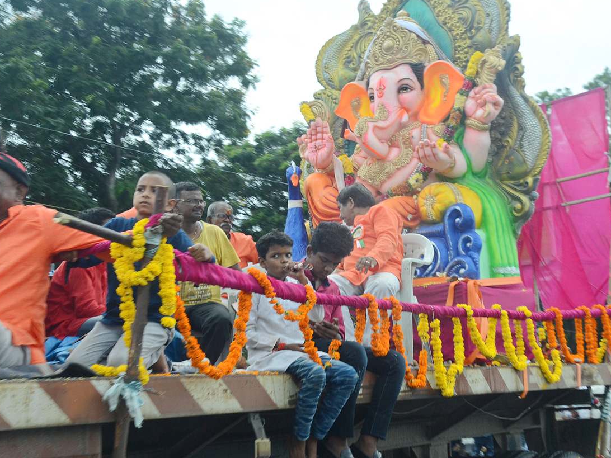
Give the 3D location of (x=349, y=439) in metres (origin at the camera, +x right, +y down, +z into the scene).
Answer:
(0.23, 1.11, 3.47)

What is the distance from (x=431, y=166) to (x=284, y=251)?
4481mm

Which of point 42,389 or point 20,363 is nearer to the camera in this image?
point 42,389

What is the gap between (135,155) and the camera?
36.6 feet

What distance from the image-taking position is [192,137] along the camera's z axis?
1187cm

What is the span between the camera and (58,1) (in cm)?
1133

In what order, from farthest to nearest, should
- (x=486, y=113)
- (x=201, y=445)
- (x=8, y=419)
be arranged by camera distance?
(x=486, y=113)
(x=201, y=445)
(x=8, y=419)

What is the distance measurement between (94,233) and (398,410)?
8.29ft

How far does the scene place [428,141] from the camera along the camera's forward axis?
7497 mm

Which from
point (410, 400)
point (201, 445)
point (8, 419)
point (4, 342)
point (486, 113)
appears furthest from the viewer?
point (486, 113)

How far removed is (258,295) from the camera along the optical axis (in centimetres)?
333

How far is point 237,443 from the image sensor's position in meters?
3.35

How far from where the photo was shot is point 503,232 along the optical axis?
294 inches

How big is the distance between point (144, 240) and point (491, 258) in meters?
5.66

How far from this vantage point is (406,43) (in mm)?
8017

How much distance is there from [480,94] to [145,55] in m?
6.22

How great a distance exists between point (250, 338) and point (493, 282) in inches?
181

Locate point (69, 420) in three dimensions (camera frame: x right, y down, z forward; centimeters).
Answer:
(-76, 62, 214)

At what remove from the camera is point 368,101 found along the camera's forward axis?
8436 millimetres

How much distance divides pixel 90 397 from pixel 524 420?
4.13 metres

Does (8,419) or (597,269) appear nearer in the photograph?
(8,419)

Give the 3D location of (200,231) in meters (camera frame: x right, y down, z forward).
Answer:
(-0.65, 0.02, 4.11)

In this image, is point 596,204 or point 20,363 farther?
point 596,204
